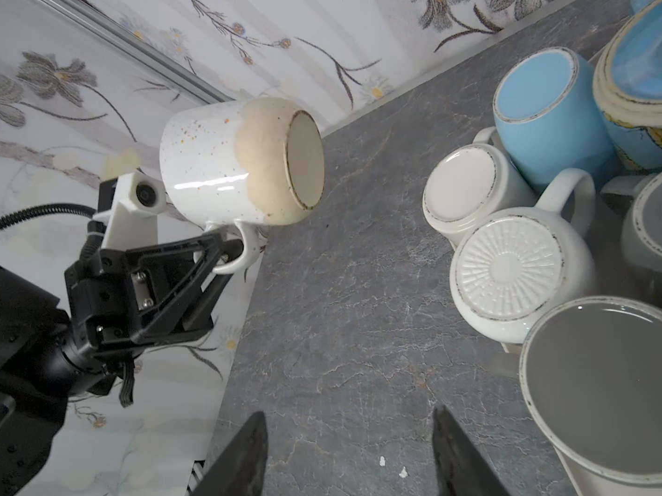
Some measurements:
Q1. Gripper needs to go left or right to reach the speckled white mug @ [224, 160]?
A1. left

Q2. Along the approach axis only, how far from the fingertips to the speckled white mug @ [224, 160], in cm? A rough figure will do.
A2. 15 centimetres

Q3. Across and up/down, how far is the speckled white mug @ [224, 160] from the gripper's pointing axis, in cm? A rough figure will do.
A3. left: 8 centimetres; up: 5 centimetres

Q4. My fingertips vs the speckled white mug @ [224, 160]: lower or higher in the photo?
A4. lower

